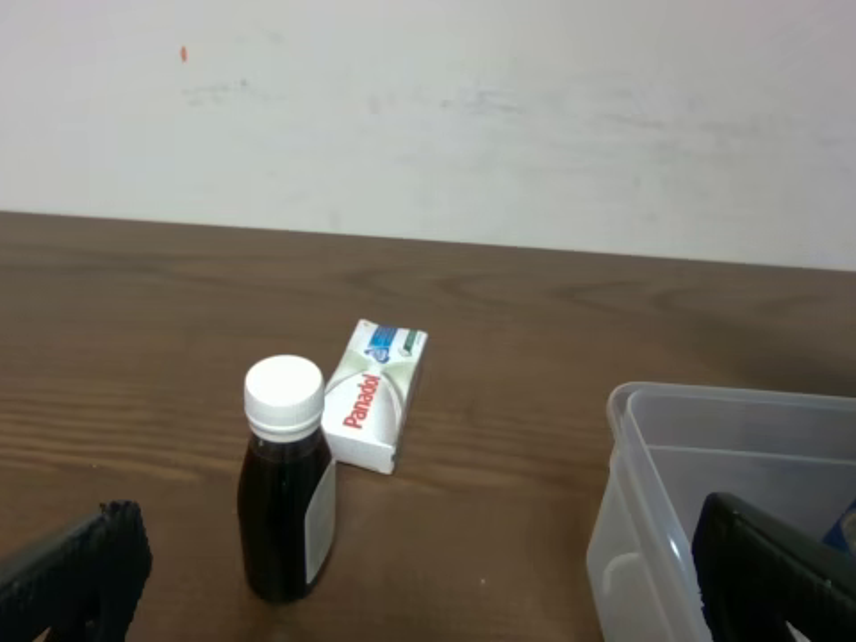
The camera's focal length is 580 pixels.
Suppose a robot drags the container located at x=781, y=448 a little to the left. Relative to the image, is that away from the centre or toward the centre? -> toward the centre
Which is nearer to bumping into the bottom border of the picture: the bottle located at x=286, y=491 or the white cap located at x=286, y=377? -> the bottle
